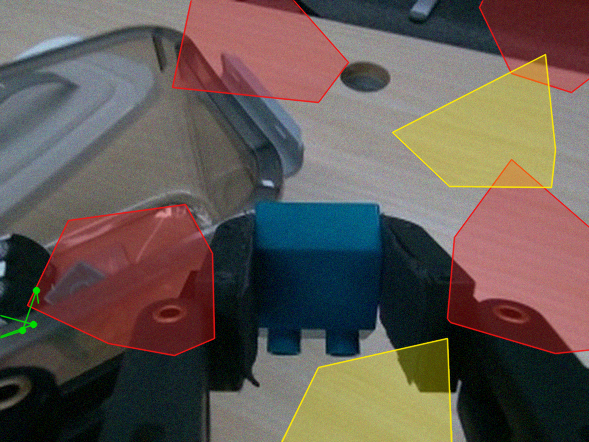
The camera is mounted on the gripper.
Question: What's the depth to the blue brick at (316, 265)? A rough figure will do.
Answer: about 9 centimetres

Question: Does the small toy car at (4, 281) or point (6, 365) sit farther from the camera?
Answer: the small toy car at (4, 281)

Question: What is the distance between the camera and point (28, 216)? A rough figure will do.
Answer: about 30 centimetres

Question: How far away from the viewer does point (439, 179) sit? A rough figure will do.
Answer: about 33 centimetres

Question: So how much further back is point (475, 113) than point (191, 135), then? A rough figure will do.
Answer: about 10 centimetres

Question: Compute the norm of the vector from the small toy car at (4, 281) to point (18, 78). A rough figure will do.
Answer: about 12 centimetres

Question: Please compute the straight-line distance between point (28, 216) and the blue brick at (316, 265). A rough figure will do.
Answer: about 29 centimetres

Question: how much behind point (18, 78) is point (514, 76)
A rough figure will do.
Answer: about 19 centimetres

